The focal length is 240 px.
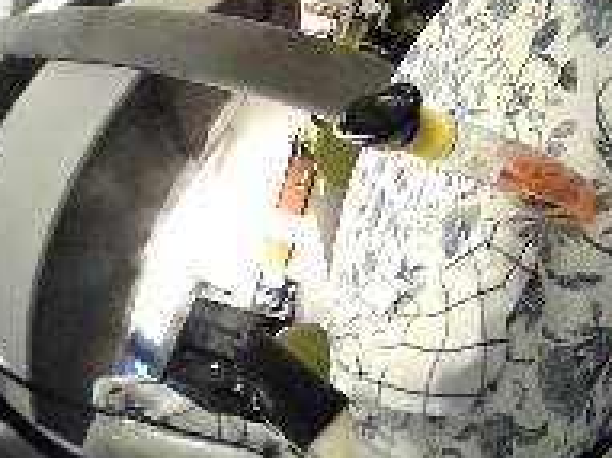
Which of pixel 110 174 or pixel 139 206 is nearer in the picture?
pixel 110 174

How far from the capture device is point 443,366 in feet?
0.76

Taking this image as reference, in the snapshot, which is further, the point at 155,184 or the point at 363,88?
the point at 155,184

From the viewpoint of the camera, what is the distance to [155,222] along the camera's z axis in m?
2.77

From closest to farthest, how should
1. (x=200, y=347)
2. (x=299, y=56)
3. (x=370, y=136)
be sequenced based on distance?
1. (x=370, y=136)
2. (x=299, y=56)
3. (x=200, y=347)

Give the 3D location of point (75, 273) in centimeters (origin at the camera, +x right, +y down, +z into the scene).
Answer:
(-197.0, 50.7, 158.9)

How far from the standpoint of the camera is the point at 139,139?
1886 millimetres

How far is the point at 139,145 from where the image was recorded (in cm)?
192.3

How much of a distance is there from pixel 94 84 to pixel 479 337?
2.66 m

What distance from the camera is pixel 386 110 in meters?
0.11

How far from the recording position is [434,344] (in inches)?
10.63

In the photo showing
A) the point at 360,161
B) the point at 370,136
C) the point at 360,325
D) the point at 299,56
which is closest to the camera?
the point at 370,136

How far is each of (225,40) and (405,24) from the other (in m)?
2.02

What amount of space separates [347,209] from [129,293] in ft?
10.13

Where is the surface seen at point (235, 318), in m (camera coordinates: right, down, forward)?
(-1.109, 1.490, 3.838)

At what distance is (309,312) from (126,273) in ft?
8.29

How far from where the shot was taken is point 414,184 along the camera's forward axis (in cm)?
46.7

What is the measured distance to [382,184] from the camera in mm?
615

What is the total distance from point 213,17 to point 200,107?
5.073 feet

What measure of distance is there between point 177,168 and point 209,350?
268.6 cm

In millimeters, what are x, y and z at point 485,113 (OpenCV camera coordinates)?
(273, -156, 288)

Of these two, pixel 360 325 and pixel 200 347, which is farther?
pixel 200 347

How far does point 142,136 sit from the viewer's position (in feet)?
6.27
